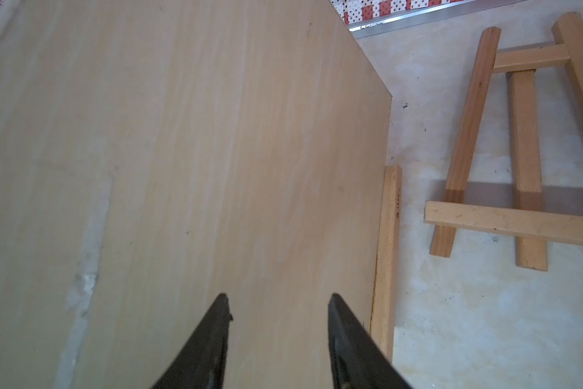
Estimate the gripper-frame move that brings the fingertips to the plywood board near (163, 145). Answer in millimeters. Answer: Move the gripper 51 mm left, 52 mm up and 37 mm forward.
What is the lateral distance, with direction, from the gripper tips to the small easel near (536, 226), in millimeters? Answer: Should be 238 mm right.
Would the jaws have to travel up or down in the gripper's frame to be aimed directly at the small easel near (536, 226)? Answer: For pointing at the small easel near (536, 226), the required vertical shift in the gripper's frame is down.
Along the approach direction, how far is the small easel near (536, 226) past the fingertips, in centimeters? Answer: That'd be 11.3 cm.
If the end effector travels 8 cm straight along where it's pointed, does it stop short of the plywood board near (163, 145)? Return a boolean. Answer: false
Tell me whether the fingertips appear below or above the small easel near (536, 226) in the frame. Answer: In the frame, the fingertips are below the small easel near (536, 226).
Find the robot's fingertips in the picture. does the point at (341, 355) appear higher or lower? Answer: The point at (341, 355) is lower in the picture.
